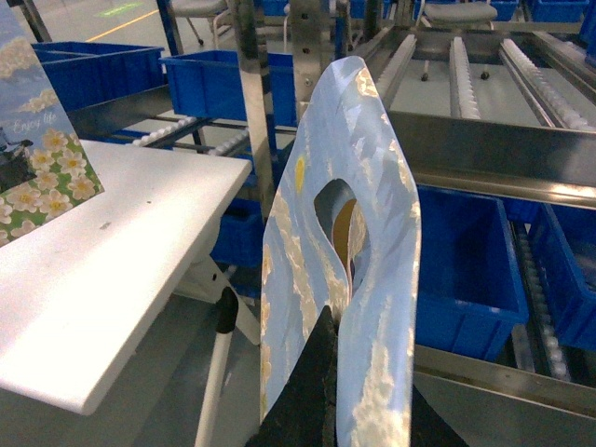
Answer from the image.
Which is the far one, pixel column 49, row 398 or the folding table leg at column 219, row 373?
That would be the folding table leg at column 219, row 373.

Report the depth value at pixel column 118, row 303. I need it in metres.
I'd say 0.475m.

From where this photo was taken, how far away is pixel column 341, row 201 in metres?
Maybe 0.099m.

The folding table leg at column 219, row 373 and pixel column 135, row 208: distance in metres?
It's about 0.436m.

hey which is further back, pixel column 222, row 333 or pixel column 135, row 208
Probably pixel column 222, row 333.

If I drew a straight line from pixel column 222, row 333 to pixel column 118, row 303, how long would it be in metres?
Best guess: 0.391m.

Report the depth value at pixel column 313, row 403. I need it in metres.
I'd say 0.065m.

